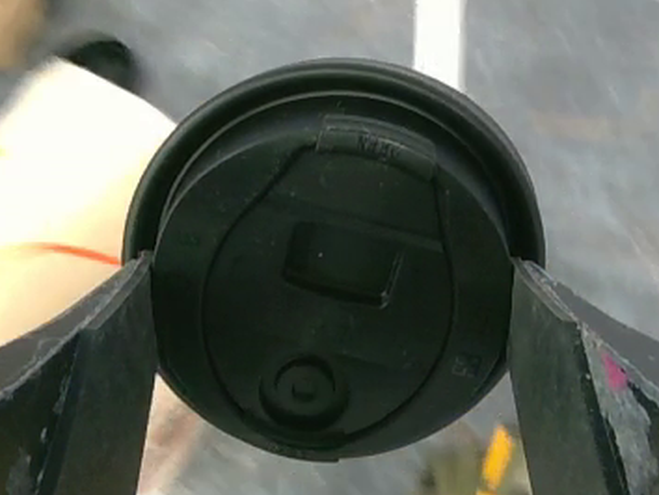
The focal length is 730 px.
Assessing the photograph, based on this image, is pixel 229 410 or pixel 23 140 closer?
pixel 229 410

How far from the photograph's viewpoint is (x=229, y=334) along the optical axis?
0.498 feet

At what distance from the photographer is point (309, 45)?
67.1cm

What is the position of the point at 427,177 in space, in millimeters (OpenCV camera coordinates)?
(19, -13, 139)

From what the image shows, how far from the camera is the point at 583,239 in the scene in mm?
592

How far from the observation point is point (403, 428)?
0.161m

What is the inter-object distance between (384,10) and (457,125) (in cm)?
56.1

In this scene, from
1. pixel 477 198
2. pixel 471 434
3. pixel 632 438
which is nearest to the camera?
pixel 632 438

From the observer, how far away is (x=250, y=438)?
0.164 meters

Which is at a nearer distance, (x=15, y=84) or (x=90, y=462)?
(x=90, y=462)

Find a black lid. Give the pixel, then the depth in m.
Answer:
(334, 259), 0.146 m

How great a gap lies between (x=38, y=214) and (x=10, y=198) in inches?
0.66

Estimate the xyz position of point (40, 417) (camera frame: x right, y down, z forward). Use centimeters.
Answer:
(-3.5, 2.0, 9.0)

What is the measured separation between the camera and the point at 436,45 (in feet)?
2.138

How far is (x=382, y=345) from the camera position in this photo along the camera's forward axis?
153mm

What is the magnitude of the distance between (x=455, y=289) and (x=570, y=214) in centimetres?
48.4

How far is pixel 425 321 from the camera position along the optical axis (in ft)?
0.496

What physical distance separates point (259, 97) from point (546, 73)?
21.35 inches
